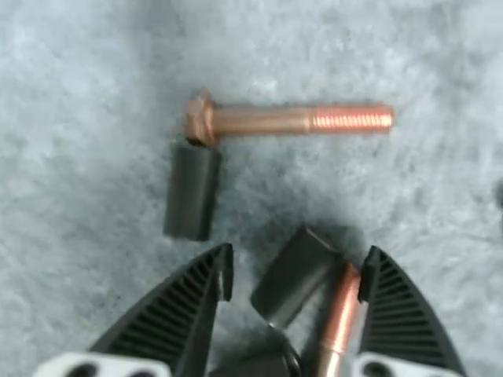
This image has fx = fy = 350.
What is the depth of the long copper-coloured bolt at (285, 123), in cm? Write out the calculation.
Real size ≈ 6.8 cm
Opposite edges: (187, 116), (375, 131)
Size in pixels = √((375 − 187)² + (131 − 116)²) = 189 px
Distance = focal length × real size ÷ size in pixels = 350 × 6.8 ÷ 189 = 12.6 cm
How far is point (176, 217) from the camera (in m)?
0.133
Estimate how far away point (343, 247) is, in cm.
12.9
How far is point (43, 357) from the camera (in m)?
0.159
